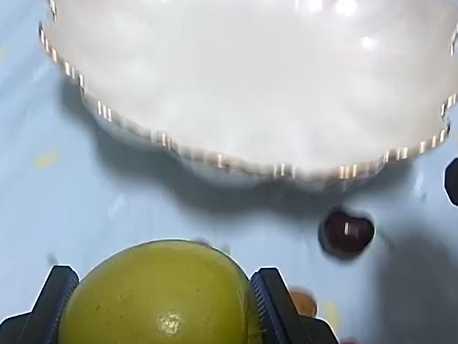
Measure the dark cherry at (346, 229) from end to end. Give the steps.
True size ~ 2.7 cm
Opposite edges: (334, 258), (353, 213)
Apparent size = sqrt((353 - 334)**2 + (258 - 213)**2) = 49 px
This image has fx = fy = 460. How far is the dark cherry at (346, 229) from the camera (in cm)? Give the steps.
Distance = focal length * true size / apparent size = 460 * 2.7 / 49 = 25.3 cm
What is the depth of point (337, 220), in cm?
23.7
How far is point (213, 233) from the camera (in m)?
0.25
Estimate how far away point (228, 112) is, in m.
0.29
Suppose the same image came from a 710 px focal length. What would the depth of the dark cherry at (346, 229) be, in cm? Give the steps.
Distance = focal length * true size / apparent size = 710 * 2.7 / 49 = 39.1 cm
